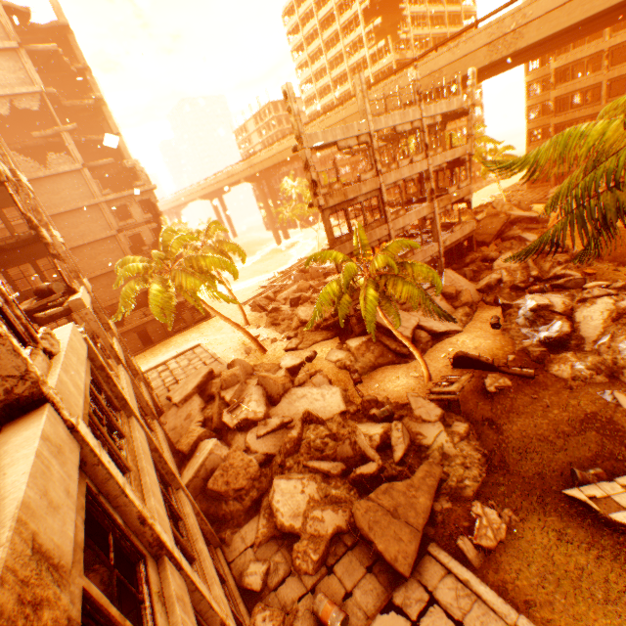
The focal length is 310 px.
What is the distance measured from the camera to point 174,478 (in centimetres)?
987

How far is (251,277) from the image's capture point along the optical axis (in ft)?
207

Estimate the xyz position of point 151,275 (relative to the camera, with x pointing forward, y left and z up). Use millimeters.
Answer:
(21422, 11079, 2577)

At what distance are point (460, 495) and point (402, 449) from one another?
239 centimetres

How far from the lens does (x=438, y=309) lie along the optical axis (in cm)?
1264

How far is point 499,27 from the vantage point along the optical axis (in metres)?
26.3

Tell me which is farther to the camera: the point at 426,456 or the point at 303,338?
the point at 303,338

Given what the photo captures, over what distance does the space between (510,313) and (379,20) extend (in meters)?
54.2

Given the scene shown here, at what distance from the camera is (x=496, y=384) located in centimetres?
1493

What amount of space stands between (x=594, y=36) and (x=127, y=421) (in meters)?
70.2

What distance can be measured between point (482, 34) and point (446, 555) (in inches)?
1495

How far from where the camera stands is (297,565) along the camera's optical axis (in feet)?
32.7

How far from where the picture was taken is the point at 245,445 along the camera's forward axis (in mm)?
13922

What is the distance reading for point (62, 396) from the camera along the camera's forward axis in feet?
13.3

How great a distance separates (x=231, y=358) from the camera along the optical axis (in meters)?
25.3

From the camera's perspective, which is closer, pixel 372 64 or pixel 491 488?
pixel 491 488

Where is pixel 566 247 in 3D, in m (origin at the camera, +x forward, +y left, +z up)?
(22.89, -18.56, 4.76)

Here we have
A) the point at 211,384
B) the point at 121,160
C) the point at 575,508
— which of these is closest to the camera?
the point at 575,508

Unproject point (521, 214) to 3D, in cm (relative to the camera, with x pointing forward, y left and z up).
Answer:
(2914, -1944, 915)

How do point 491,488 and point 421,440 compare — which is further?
point 421,440

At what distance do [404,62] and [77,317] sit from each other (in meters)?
61.2

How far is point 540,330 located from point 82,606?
2049 cm

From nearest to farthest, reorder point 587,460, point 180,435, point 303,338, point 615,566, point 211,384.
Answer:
point 615,566 < point 587,460 < point 180,435 < point 211,384 < point 303,338
